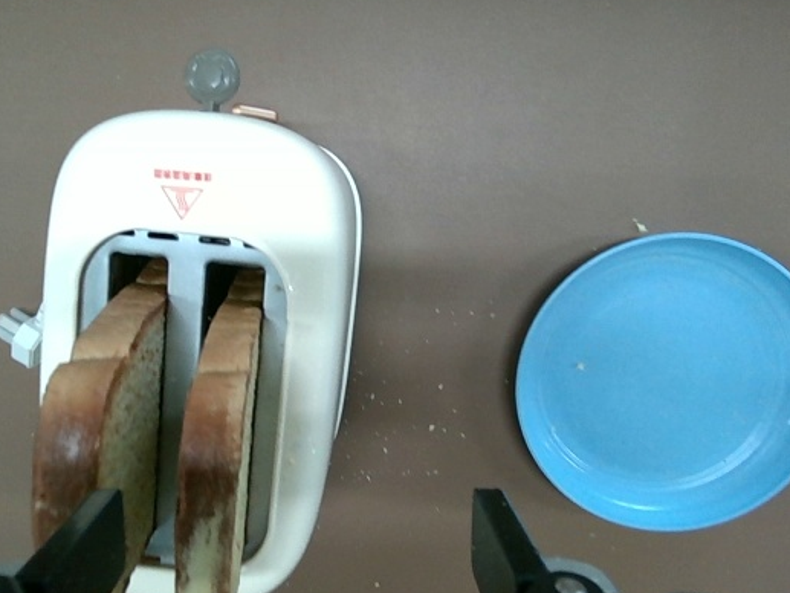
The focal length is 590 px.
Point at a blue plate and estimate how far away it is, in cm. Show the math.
Pixel: (674, 376)
Opposite edges: (667, 234), (667, 531)
Size in pixels = 531 - 234 = 297 px
Actual size ≈ 19.9 cm
Distance from the camera = focal length * actual size / size in pixels = 590 * 19.9 / 297 = 39.5 cm
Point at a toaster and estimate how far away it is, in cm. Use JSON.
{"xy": [301, 210], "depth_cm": 24.2}
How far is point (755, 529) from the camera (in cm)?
41.4
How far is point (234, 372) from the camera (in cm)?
19.7
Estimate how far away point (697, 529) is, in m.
0.416
